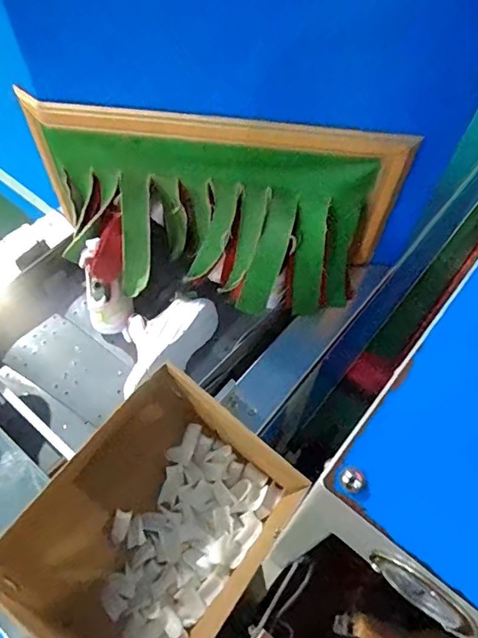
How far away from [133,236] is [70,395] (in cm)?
29.7

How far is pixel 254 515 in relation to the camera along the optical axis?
668 mm

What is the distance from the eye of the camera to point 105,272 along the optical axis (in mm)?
815

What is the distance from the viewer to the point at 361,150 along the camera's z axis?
2.274ft

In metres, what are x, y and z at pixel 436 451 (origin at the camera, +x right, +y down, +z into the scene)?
(0.095, 0.063, 0.231)

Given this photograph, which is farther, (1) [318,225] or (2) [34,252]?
(2) [34,252]

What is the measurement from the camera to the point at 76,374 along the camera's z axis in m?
0.849

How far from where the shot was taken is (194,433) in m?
0.702

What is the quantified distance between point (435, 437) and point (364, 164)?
569 mm

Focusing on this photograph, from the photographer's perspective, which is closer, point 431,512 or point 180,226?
point 431,512

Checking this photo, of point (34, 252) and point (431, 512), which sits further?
point (34, 252)

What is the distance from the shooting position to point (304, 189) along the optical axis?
2.479 ft

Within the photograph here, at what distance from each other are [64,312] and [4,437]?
0.270m

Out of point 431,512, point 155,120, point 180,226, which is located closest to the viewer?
point 431,512

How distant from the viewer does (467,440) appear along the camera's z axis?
0.755ft

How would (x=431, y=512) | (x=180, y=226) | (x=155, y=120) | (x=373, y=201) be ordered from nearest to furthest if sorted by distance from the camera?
(x=431, y=512) → (x=155, y=120) → (x=373, y=201) → (x=180, y=226)

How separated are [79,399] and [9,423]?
0.125m

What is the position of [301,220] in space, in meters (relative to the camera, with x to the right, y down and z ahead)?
(0.102, -0.161, 0.785)

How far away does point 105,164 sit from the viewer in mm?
768

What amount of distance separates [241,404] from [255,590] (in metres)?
0.271

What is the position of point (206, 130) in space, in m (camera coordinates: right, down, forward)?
(-0.048, -0.276, 0.704)

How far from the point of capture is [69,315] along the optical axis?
90.3 centimetres

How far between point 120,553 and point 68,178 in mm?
605
